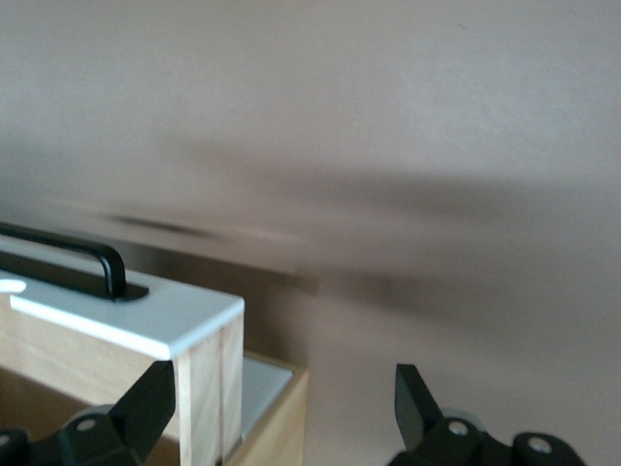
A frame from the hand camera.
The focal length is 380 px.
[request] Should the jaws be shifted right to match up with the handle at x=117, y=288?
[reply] no
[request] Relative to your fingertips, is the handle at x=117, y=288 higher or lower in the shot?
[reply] higher
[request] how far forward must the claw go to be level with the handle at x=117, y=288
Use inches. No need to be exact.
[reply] 4
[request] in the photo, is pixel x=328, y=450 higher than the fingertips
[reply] no
